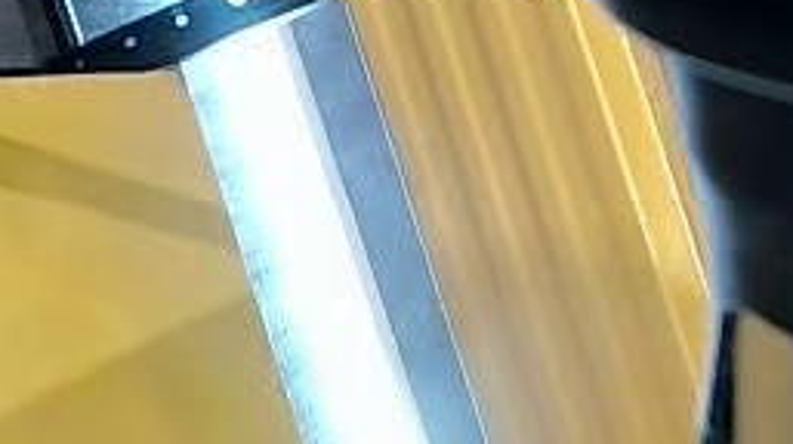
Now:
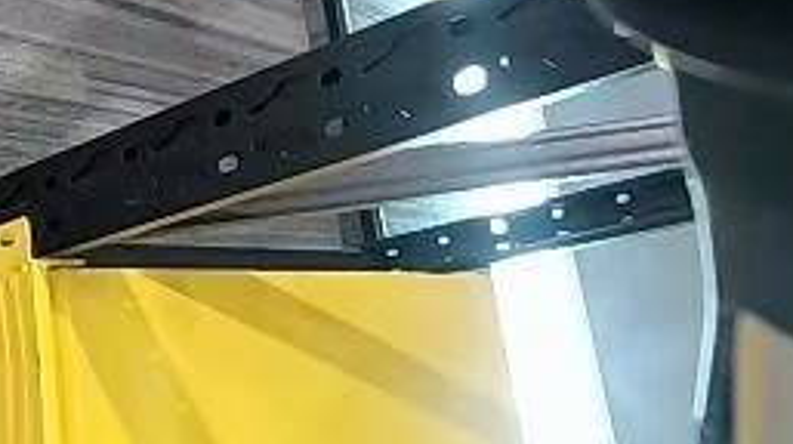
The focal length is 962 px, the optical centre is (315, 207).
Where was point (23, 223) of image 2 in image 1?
out of view
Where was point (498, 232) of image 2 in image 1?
[181, 26]
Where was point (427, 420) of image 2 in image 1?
[104, 222]
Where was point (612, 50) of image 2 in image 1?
out of view
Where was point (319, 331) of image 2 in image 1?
out of view
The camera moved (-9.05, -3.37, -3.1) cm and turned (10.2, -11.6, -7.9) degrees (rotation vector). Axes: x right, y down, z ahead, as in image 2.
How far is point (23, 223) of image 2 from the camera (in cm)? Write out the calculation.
Match in image 1: out of view, so can't triangulate
Estimated depth ≈ 42.5 cm
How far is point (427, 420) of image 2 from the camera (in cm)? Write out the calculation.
Match in image 1: (104, 222)
Lens distortion: small
With the camera's turn undone = (104, 222) rotated by (-10.2, 11.6, 7.9) degrees = (288, 377)
Parallax in x = 288 - 427 = -139 px
Pixels from centre = 288 - 315 = -27 px
Depth = (focal length · move right - pixels from centre · move ahead) / parallax = (962 · (-9.05) - (-27) · (-3.1)) / (-139) = (-8706.1 - 83.7) / (-139) = -8789.8 / (-139) = 63.2 cm
